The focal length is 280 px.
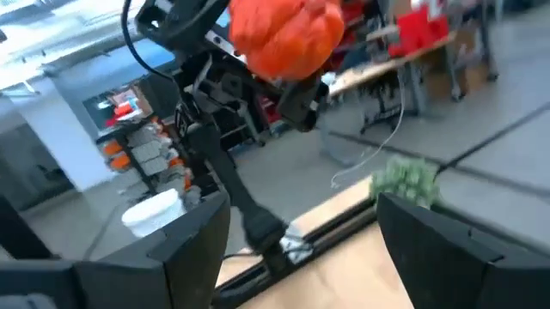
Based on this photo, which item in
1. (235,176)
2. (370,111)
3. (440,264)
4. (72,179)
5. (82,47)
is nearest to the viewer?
(440,264)

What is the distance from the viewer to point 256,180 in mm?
3336

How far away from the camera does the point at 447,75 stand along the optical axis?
3.132 metres

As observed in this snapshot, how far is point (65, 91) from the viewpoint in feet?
14.845

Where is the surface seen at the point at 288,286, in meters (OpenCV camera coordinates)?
(0.026, 0.282, 0.599)

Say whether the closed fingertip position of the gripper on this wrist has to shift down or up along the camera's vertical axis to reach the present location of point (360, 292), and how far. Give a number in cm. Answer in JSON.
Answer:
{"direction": "down", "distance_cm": 23.8}

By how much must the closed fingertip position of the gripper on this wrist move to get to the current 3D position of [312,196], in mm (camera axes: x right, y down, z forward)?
(318, 344, 2415)

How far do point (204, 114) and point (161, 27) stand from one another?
0.154 m

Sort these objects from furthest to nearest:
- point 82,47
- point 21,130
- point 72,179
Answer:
1. point 72,179
2. point 21,130
3. point 82,47

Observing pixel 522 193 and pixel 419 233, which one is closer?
pixel 419 233

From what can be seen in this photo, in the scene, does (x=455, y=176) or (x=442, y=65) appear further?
(x=442, y=65)

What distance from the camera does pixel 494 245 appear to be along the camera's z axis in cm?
6.4

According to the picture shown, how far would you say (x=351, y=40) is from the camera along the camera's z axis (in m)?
4.534

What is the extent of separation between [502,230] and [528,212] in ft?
4.614

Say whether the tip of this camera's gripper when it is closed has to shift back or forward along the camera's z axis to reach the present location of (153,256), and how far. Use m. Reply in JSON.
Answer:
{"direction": "back", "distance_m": 0.050}

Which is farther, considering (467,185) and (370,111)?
(370,111)

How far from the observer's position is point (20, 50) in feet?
11.349

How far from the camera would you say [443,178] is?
2018 mm

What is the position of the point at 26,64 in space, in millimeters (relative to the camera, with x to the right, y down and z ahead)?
(-3564, -1305, 3921)

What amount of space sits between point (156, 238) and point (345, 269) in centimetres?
58.2

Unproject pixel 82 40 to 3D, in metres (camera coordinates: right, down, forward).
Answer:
(-2.784, -1.665, 3.958)

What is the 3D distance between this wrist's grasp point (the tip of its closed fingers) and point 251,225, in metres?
0.494

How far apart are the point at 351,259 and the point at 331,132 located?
324.2cm

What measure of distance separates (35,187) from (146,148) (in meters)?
3.889

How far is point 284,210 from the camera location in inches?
98.06

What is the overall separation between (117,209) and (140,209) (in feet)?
8.439

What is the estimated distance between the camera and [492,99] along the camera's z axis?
282.0 cm
